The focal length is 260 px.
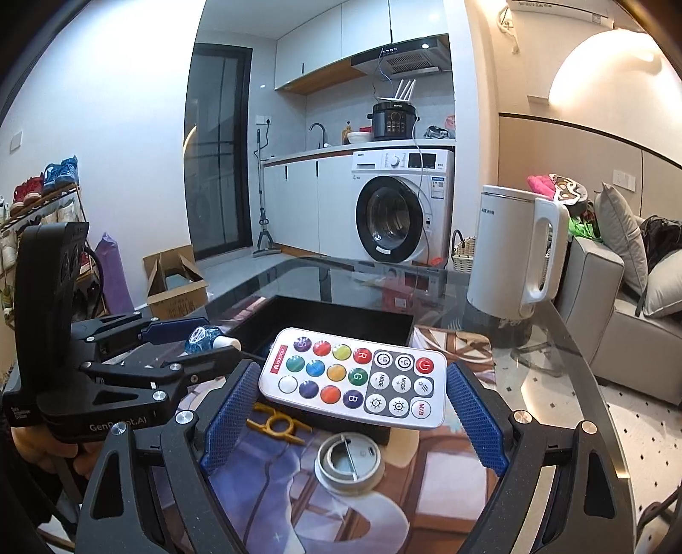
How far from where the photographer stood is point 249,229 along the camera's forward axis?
7.607 ft

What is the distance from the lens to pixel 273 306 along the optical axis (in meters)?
0.31

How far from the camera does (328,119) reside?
2.09 m

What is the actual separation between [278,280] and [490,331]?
1.575 ft

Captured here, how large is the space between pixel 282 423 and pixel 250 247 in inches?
94.99

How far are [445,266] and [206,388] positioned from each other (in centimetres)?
114.3

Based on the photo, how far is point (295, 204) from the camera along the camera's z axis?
2028mm

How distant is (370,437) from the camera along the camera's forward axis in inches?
8.04

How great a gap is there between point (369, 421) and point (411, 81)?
176.0cm

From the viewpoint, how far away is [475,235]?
3.801 feet

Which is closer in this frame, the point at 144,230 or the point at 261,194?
the point at 144,230

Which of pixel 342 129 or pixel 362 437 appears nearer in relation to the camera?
pixel 362 437

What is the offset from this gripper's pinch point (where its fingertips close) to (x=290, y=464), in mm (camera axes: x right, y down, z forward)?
(-55, 108, 56)

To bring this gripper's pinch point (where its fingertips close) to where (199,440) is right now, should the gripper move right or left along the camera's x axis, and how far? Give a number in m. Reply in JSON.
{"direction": "left", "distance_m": 0.049}

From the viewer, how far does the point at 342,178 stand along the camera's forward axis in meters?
1.60

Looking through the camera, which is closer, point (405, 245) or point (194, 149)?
point (405, 245)

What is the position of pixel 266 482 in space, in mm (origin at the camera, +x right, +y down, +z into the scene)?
(-72, 154, 166)

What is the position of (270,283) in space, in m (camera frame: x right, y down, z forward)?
(-0.209, -0.029, 0.630)

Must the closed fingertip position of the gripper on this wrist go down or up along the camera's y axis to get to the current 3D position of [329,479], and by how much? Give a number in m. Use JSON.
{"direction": "down", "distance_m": 0.102}

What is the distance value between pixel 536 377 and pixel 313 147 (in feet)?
8.77

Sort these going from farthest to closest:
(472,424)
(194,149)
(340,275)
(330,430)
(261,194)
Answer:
(261,194) → (194,149) → (340,275) → (330,430) → (472,424)

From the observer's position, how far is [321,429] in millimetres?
222

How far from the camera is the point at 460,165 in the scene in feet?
3.52

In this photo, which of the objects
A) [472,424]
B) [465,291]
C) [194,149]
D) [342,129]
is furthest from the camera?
[342,129]

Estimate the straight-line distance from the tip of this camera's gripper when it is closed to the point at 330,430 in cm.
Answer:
12.8

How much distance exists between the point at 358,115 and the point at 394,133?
880 mm

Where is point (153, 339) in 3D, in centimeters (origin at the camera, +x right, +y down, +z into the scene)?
(-15.6, 3.4, 15.7)
